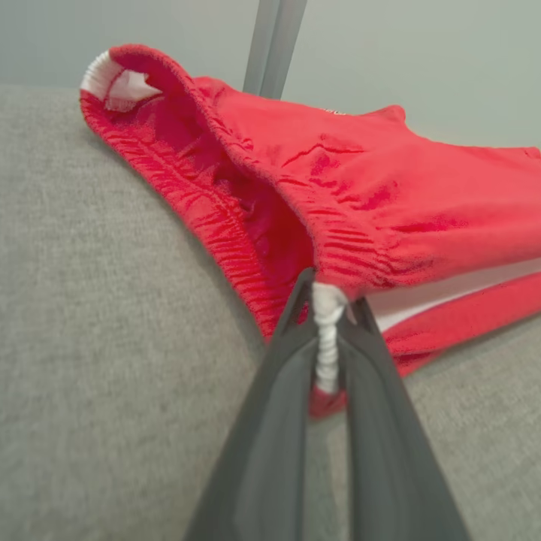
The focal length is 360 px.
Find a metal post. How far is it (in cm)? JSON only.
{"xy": [274, 38], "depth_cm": 52.3}
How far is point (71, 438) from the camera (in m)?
0.082
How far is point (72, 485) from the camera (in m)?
0.077
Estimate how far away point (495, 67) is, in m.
0.760
